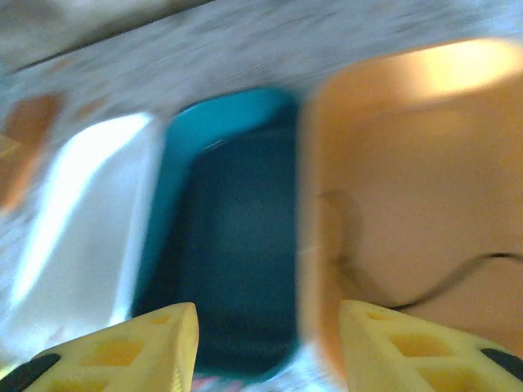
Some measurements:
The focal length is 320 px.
Question: Find the distance between the brown board and the camera.
Answer: 532 mm

Question: From this vantage point, how far off is the orange tray seen at x=409, y=188?
Answer: 270 mm

Question: I need to know which of the patterned counter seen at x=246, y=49 and the teal tray seen at x=230, y=237 is farther from the camera.
Answer: The patterned counter

Question: Longest side of the teal tray seen at x=230, y=237 — how long?
Answer: 240 mm

Question: Please estimate how far the white tray seen at x=82, y=221 lies from the brown board seen at x=24, y=139.
Answer: 244 mm

Question: How wide is the teal tray seen at x=230, y=237 from the gripper's point of view?
Answer: 139 mm

Question: Depth reading at the white tray seen at x=82, y=221?
Answer: 411 mm

